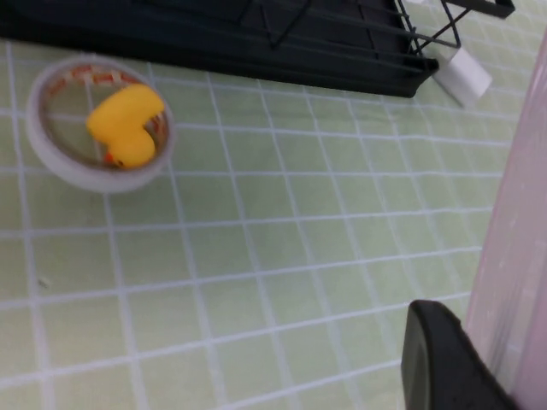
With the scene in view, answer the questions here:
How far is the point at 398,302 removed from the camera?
411 mm

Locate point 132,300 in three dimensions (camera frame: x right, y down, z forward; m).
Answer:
(-0.084, 0.054, 0.316)

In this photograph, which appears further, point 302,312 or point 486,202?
point 486,202

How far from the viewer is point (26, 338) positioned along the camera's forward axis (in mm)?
281

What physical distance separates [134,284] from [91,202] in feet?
0.196

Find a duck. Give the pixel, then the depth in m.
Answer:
(124, 124), 0.329 m

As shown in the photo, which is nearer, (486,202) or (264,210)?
(264,210)

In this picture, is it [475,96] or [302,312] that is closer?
[302,312]

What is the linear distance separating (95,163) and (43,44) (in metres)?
0.101

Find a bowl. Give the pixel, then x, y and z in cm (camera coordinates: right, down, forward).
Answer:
(51,154), at (-13.3, -3.6, 31.6)

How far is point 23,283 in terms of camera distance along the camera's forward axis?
29.2 cm

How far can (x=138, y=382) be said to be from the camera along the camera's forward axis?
0.297m

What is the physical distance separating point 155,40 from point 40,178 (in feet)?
0.464

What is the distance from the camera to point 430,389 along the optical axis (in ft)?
0.259

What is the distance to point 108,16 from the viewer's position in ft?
1.246

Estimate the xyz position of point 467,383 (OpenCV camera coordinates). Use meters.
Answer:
(0.030, 0.026, 0.079)

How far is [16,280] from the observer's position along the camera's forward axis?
0.291 m

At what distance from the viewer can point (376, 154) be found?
1.578ft

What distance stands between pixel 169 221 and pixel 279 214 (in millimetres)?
89
